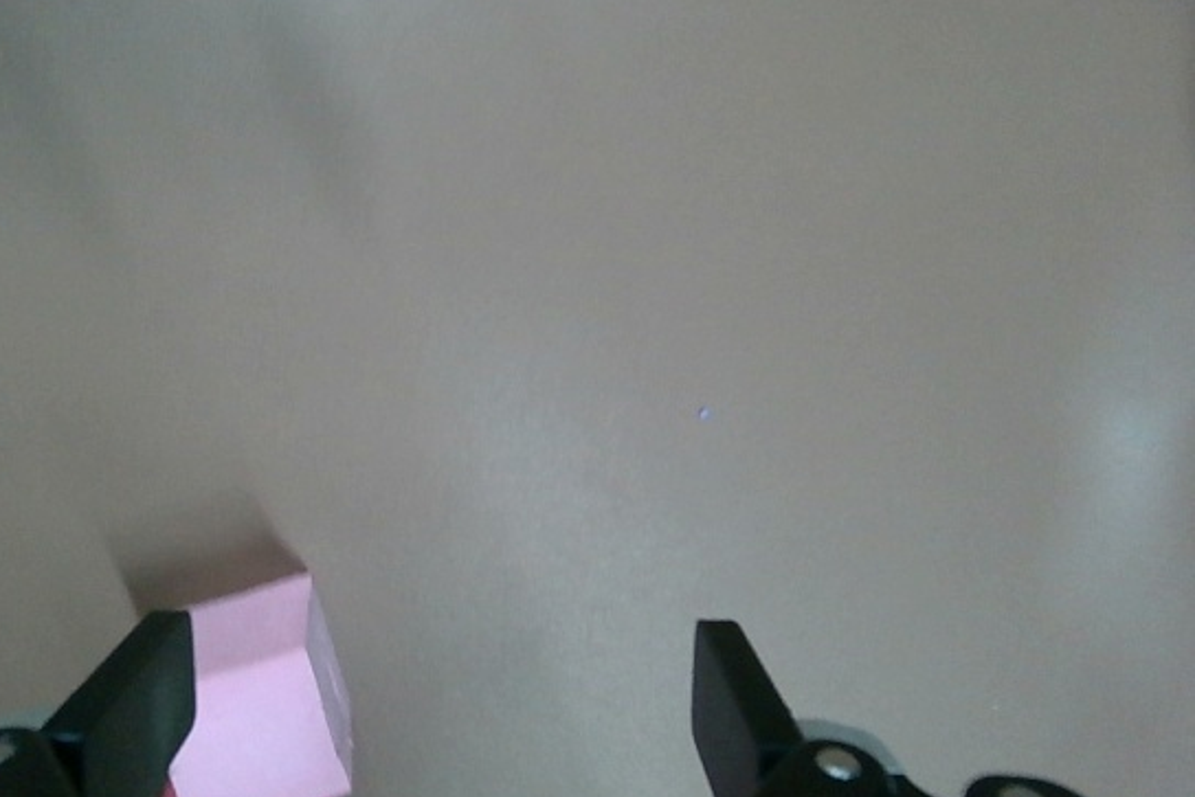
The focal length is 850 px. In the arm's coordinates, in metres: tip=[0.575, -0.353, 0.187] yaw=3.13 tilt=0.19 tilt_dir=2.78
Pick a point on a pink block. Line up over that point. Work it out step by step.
Pink block: at (264, 754)
Spot straight below the gripper: (389, 422)
Gap right in the image ~ -0.050 m
Gap up in the image ~ -0.101 m
Image right, in the arm's axes = (cos(yaw), sin(yaw)) = (cos(3.13), sin(3.13)) = (-1.000, 0.012)
Image up, in the arm's axes = (-sin(yaw), cos(yaw)) = (-0.012, -1.000)
Move = gap right * image right + gap up * image up = -0.050 * (-1.000, 0.012) + (-0.101) * (-0.012, -1.000) = (0.051, 0.100) m
Target = tip + move = (0.575, -0.353) + (0.051, 0.100) = (0.626, -0.253) m
Distance to move = sqrt(0.051**2 + 0.100**2) = 0.112 m
Lined up before the move (within 0.02 m)? 0.112 >= 0.02, so no
